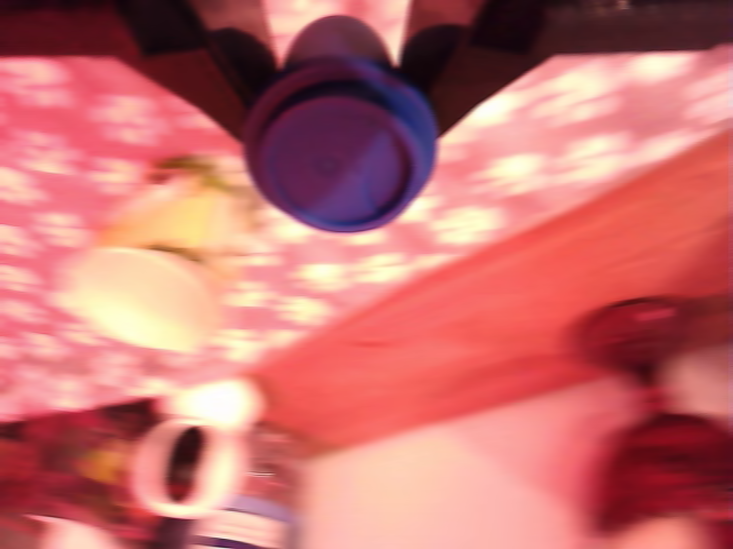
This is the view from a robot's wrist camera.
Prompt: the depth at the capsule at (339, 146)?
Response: 8.3 centimeters.

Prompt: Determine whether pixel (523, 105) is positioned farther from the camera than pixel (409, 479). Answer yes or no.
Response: No.

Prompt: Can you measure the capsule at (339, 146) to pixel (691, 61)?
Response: 23.4 centimeters.

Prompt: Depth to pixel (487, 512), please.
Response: 47.1 centimeters.

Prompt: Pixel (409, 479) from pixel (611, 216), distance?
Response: 35.9 centimeters.

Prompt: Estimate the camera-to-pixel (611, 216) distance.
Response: 31.2 centimeters.

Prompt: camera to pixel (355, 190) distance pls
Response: 8.9 centimeters.

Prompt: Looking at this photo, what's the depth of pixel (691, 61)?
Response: 24.0 centimeters.

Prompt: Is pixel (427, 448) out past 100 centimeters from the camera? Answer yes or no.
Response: No.

